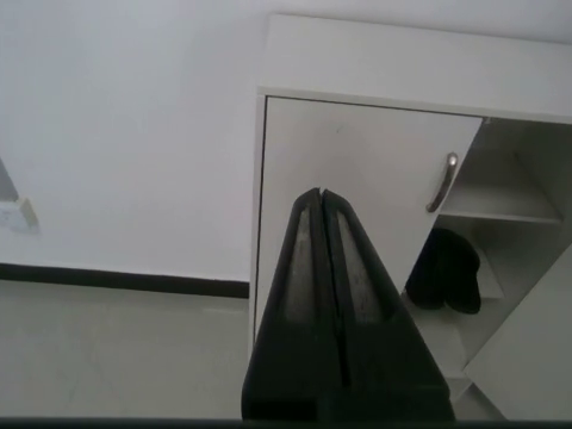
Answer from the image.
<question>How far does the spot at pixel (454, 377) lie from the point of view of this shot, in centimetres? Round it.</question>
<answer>80</answer>
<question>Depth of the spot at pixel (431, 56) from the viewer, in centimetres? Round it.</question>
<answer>49</answer>
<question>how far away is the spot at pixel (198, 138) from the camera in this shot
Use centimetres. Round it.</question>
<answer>73</answer>
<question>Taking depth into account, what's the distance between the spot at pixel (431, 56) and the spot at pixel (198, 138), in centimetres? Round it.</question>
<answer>42</answer>
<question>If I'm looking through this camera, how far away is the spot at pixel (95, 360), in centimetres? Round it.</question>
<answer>89</answer>
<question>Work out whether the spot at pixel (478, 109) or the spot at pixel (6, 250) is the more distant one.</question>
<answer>spot at pixel (6, 250)</answer>
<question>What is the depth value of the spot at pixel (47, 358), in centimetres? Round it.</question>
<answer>89</answer>
